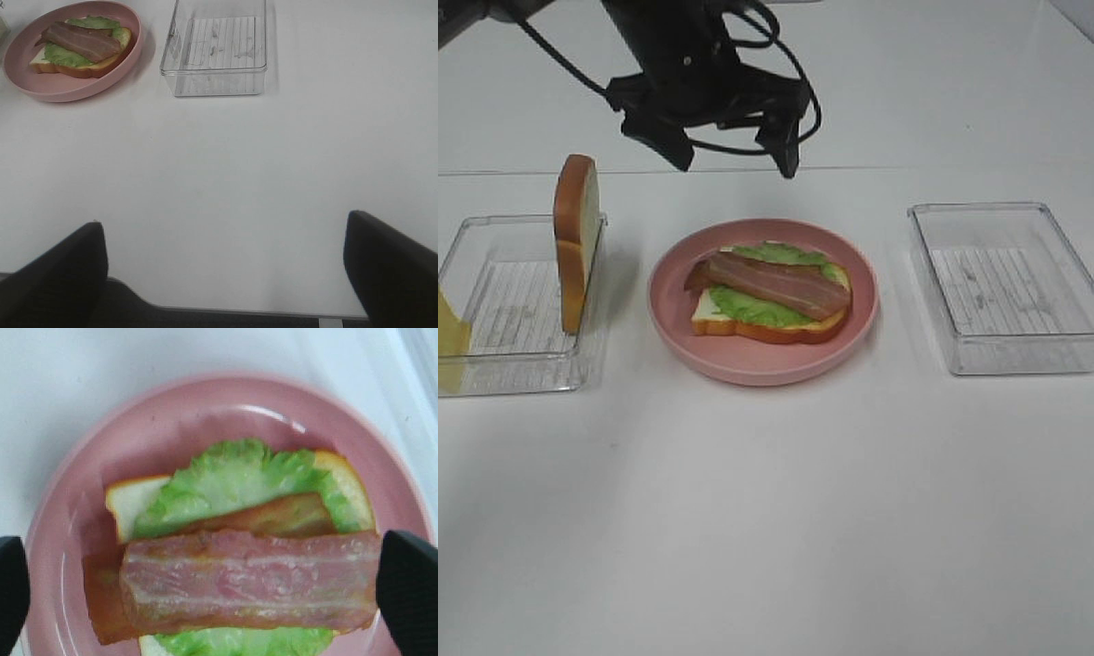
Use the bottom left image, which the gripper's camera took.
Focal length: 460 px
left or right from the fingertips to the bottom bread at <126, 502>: left
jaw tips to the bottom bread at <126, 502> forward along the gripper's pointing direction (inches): 4
